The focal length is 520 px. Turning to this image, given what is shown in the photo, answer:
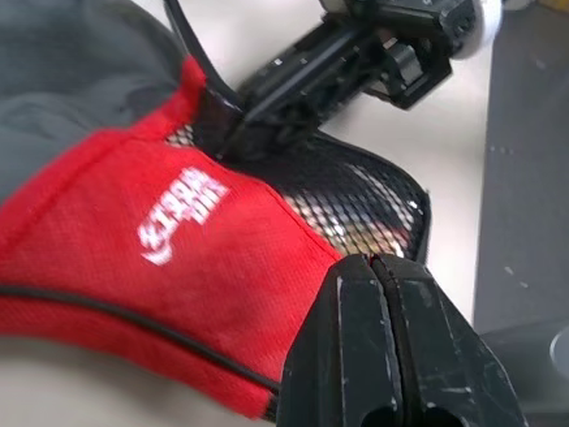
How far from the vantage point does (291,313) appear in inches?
6.16

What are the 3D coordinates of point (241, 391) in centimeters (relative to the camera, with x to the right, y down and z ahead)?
(-1.2, 5.1, 14.5)

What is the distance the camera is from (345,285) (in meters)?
0.077

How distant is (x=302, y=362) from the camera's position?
0.224 ft

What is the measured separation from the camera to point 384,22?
17.6 cm

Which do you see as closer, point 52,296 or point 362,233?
point 52,296

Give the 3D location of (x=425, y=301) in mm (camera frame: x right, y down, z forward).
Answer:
(20, 13, 73)

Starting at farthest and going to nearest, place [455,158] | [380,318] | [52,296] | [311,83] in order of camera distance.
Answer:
[455,158] > [311,83] > [52,296] > [380,318]

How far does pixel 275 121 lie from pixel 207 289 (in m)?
0.067

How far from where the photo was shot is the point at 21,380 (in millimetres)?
143

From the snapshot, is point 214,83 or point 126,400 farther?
point 214,83

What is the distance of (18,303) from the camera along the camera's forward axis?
14.0cm

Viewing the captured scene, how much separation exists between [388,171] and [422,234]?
3.1 centimetres

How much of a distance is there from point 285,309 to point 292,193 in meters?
0.049

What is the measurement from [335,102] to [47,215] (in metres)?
0.104

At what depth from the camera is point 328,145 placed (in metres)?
0.210

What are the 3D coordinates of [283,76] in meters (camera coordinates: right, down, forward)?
(0.000, -0.048, 0.183)

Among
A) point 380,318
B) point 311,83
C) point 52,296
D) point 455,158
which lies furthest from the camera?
point 455,158

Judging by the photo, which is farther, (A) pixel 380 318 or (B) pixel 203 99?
(B) pixel 203 99

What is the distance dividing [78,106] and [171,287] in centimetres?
8.2

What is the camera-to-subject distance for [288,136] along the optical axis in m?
0.193

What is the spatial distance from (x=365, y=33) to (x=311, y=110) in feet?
0.108

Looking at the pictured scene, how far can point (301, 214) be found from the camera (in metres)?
0.183
